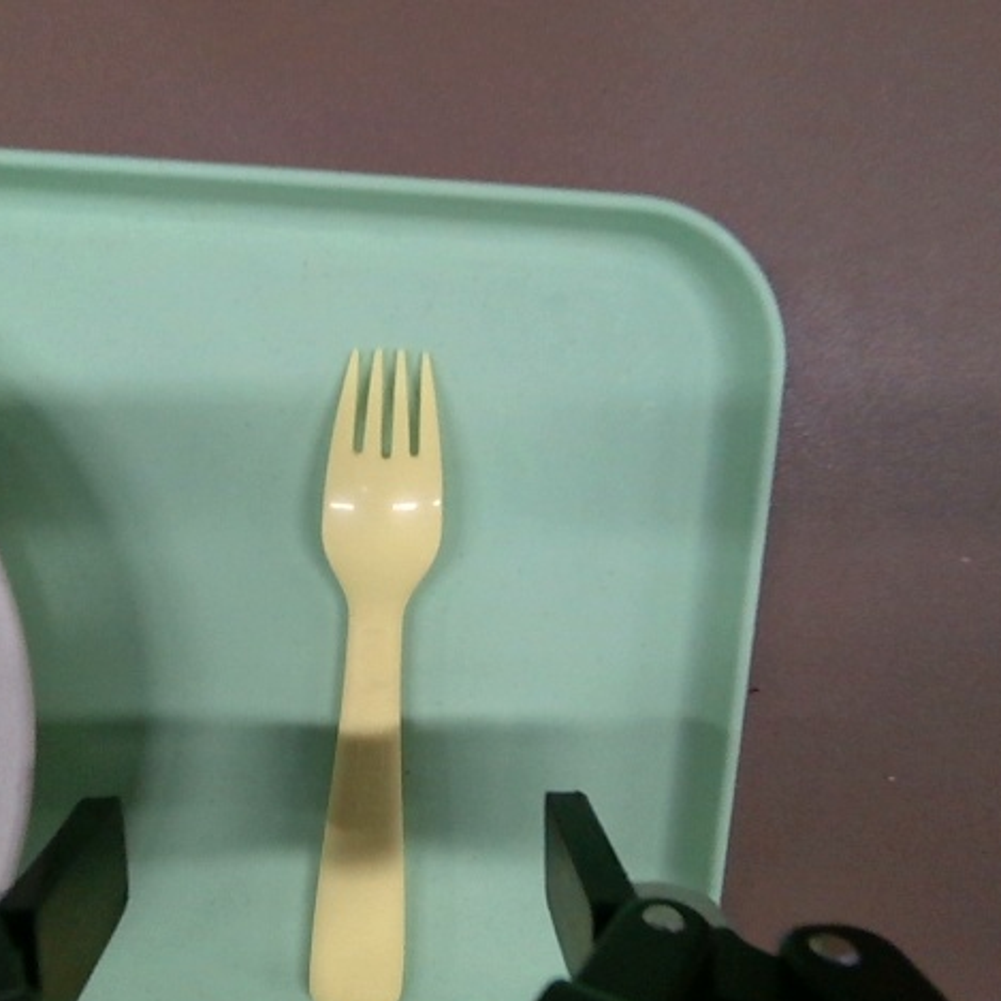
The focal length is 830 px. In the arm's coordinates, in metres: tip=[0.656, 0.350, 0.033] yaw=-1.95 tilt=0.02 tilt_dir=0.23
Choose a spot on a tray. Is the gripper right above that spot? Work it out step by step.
Tray: pixel (116, 336)
Spot straight below the gripper: (340, 776)
Offset right in the picture ≈ -0.046 m
Offset up in the picture ≈ 0.098 m
Picture right, in the arm's axes = (cos(yaw), sin(yaw)) = (cos(-1.95), sin(-1.95)) = (-0.370, -0.929)
Picture up, in the arm's axes = (-sin(yaw), cos(yaw)) = (0.929, -0.370)
Move = offset right · picture right + offset up · picture up = -0.046 · (-0.370, -0.929) + 0.098 · (0.929, -0.370) = (0.108, 0.006) m
Goal = tip + move = (0.656, 0.350) + (0.108, 0.006) = (0.764, 0.356) m
Distance to move = √(0.108² + 0.006²) = 0.108 m
Lined up (within 0.02 m)? 0.108 ≥ 0.02, so no
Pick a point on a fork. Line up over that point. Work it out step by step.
Fork: pixel (380, 491)
Spot straight below the gripper: (340, 776)
Offset right in the picture ≈ 0.010 m
Offset up in the picture ≈ 0.063 m
Picture right, in the arm's axes = (cos(yaw), sin(yaw)) = (cos(-1.95), sin(-1.95)) = (-0.370, -0.929)
Picture up, in the arm's axes = (-sin(yaw), cos(yaw)) = (0.929, -0.370)
Move = offset right · picture right + offset up · picture up = 0.010 · (-0.370, -0.929) + 0.063 · (0.929, -0.370) = (0.055, -0.033) m
Goal = tip + move = (0.656, 0.350) + (0.055, -0.033) = (0.711, 0.317) m
Distance to move = √(0.055² + (-0.033)²) = 0.064 m
Already lined up (within 0.02 m)? 0.064 ≥ 0.02, so no
